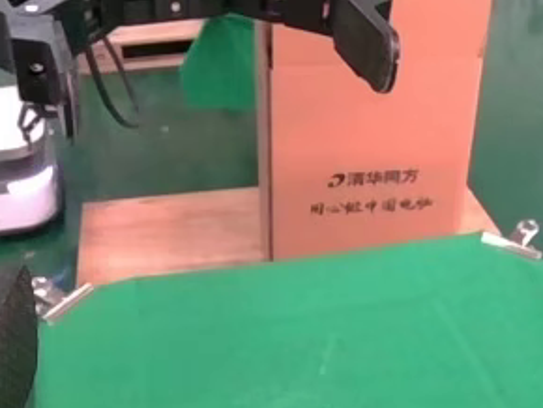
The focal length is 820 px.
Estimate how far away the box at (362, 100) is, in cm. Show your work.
Physical size ≈ 45.2 cm
Edge pixels: (259, 100), (478, 100)
Apparent size = 478 - 259 = 219 px
Depth = focal length * physical size / apparent size = 820 * 45.2 / 219 = 169.2 cm
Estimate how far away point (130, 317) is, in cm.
94.8
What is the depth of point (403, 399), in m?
0.82
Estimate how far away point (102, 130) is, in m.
2.93
